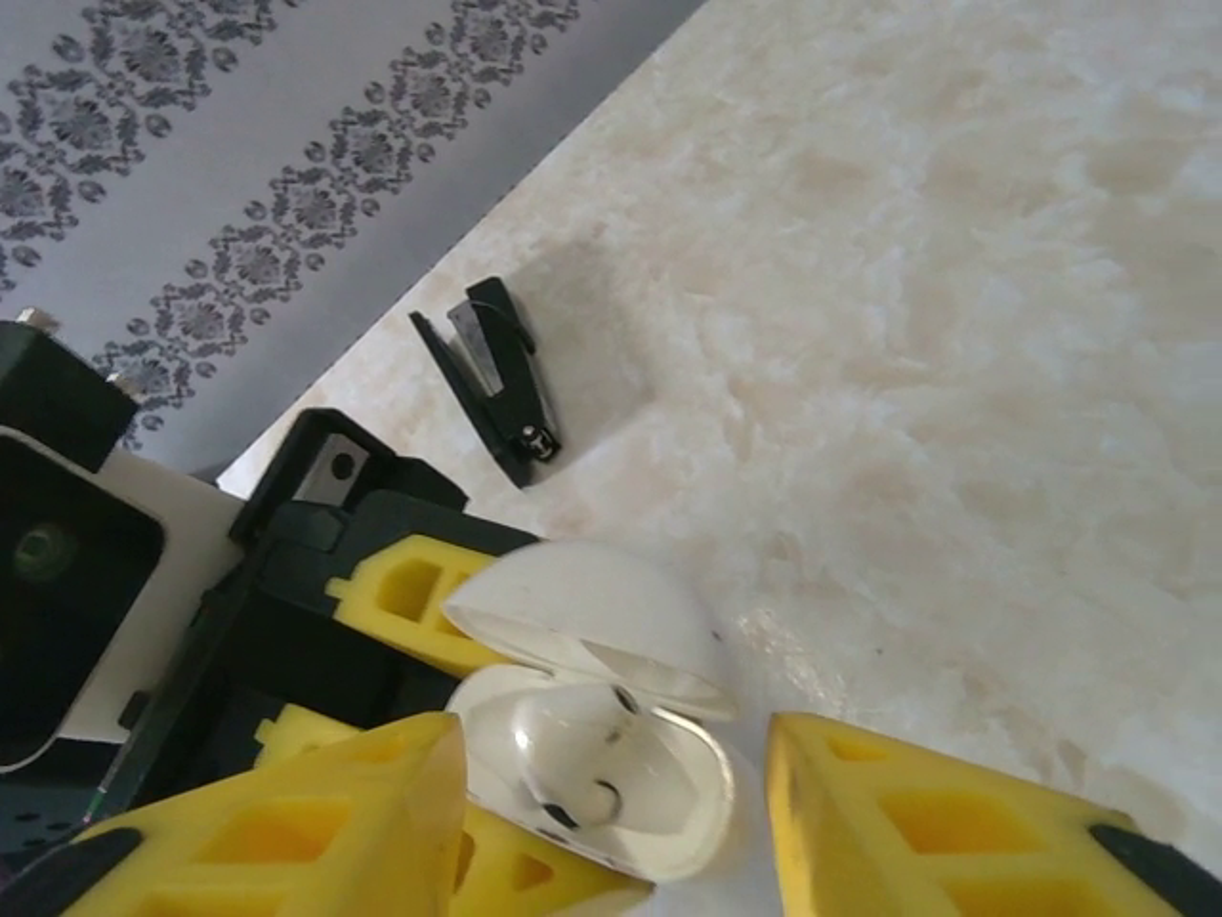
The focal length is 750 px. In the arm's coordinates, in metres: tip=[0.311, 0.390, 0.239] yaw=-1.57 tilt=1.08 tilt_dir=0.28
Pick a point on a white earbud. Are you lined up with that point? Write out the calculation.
White earbud: at (569, 726)
Where the gripper would land, going straight down: (639, 759)
Error right in the image ≈ -0.010 m
Error up in the image ≈ 0.005 m
Image right, in the arm's axes = (cos(yaw), sin(yaw)) = (cos(-1.57), sin(-1.57)) = (0.001, -1.000)
Image up, in the arm's axes = (-sin(yaw), cos(yaw)) = (1.000, 0.001)
Move = error right × image right + error up × image up = -0.010 × (0.001, -1.000) + 0.005 × (1.000, 0.001) = (0.005, 0.010) m
Target = tip + move = (0.311, 0.390) + (0.005, 0.010) = (0.316, 0.400) m
Length of the move = √(0.005² + 0.010²) = 0.011 m
Lined up (within 0.02 m)? 0.011 < 0.02, so yes
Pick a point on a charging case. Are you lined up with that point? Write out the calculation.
Charging case: at (583, 612)
Where the gripper would land, going straight down: (639, 759)
Error right in the image ≈ -0.002 m
Error up in the image ≈ 0.017 m
Image right, in the arm's axes = (cos(yaw), sin(yaw)) = (cos(-1.57), sin(-1.57)) = (0.001, -1.000)
Image up, in the arm's axes = (-sin(yaw), cos(yaw)) = (1.000, 0.001)
Move = error right × image right + error up × image up = -0.002 × (0.001, -1.000) + 0.017 × (1.000, 0.001) = (0.017, 0.002) m
Target = tip + move = (0.311, 0.390) + (0.017, 0.002) = (0.328, 0.392) m
Length of the move = √(0.017² + 0.002²) = 0.017 m
Lined up (within 0.02 m)? 0.017 < 0.02, so yes
